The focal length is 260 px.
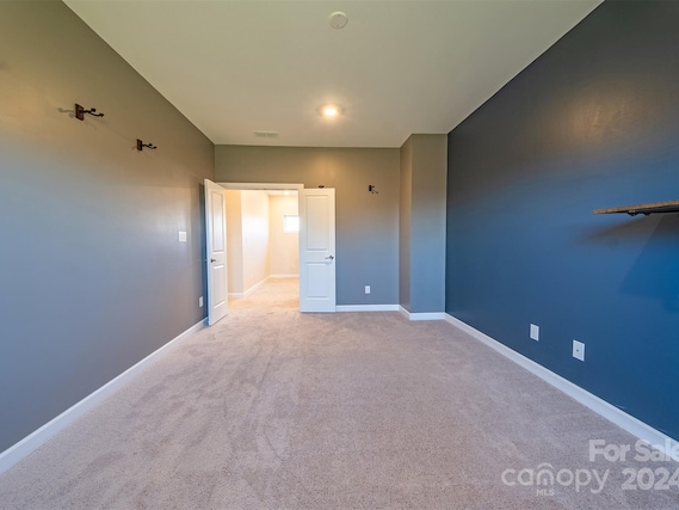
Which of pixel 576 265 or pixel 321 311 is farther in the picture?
pixel 321 311

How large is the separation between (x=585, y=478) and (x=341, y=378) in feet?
4.90

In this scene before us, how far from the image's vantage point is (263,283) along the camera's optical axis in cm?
722

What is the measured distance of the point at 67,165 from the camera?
5.38ft

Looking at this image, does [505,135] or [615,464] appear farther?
[505,135]

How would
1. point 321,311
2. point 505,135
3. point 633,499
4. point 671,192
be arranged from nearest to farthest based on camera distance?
point 633,499 < point 671,192 < point 505,135 < point 321,311

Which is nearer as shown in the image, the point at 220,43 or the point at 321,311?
the point at 220,43

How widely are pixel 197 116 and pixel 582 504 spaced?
438 centimetres

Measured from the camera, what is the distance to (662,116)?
1474 mm

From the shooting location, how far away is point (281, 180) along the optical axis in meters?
4.18

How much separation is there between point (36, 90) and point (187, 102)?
5.00 feet

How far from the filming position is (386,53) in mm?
2136

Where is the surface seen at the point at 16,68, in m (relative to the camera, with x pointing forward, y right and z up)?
(1.36, -1.74, 1.00)

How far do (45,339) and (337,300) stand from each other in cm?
335

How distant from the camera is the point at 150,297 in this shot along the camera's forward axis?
96.5 inches

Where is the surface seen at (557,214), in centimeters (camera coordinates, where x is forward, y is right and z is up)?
(208, 166, 31)

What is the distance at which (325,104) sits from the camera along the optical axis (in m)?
2.91

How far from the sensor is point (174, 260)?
2880 millimetres

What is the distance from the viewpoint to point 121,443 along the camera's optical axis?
148 centimetres

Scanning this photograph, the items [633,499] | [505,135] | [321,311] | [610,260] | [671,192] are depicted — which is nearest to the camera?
[633,499]

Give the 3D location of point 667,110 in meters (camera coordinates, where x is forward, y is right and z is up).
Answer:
(1.46, 1.72, 0.76)

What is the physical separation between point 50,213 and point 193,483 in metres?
1.72

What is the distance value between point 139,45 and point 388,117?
250 centimetres
